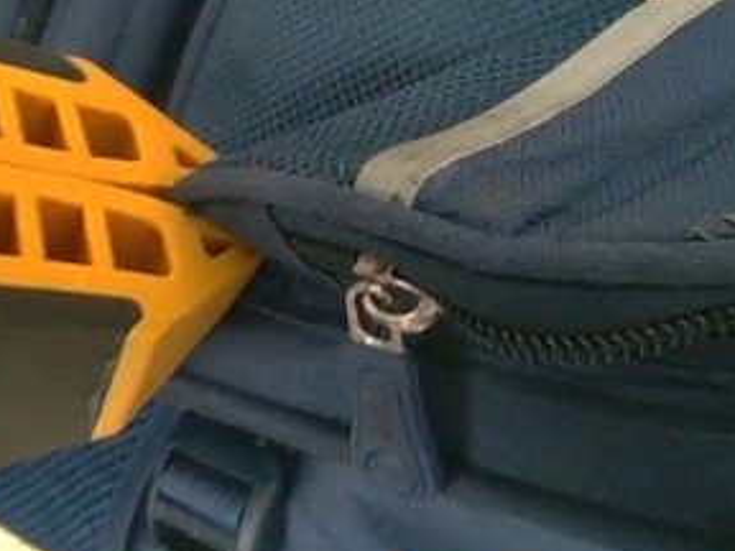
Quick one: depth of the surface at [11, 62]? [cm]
Depth: 14.8 centimetres.
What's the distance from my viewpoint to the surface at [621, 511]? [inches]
Depth: 6.8 inches.
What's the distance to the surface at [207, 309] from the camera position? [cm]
It's 15.5 centimetres away.
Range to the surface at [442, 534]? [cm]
Estimated at 19.6 centimetres.
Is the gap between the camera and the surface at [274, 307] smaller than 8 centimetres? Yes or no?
No.
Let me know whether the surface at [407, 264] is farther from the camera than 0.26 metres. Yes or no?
No.
